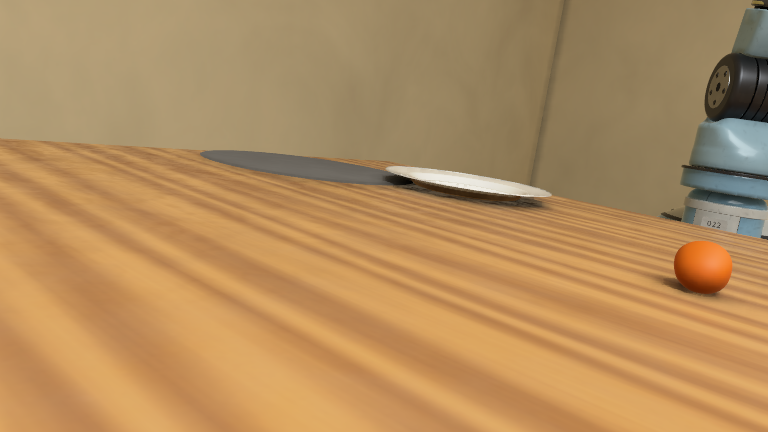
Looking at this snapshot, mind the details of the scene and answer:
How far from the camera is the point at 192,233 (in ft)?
1.272

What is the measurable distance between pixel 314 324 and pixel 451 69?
6.506 ft

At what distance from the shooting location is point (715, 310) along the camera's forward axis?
387 millimetres

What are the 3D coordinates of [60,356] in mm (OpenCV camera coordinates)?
(-110, 48, 194)

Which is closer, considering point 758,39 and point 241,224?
point 241,224

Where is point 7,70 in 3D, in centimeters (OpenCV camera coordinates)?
(-70.4, -27.2, 106.9)

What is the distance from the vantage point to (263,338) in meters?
0.234

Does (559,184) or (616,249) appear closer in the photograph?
(616,249)

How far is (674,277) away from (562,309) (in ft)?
0.644

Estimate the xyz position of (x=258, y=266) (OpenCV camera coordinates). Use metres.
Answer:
(-0.073, 0.029, 0.333)

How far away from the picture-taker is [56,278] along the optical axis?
26.7 centimetres

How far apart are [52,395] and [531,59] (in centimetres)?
262.9

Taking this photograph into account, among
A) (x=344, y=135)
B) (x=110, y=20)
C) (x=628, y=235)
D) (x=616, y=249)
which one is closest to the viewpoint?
(x=616, y=249)

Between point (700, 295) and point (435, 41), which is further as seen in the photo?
point (435, 41)

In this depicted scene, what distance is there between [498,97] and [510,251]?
6.718 feet

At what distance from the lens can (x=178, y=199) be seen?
0.499 meters

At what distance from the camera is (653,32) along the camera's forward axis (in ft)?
8.002

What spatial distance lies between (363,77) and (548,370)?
162.7cm

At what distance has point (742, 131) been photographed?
3.526ft

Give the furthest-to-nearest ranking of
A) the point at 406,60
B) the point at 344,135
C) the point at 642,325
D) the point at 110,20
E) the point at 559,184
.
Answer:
the point at 559,184, the point at 406,60, the point at 344,135, the point at 110,20, the point at 642,325

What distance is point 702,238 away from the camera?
758mm

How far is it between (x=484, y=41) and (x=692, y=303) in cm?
200.9

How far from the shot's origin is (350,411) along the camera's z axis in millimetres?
186
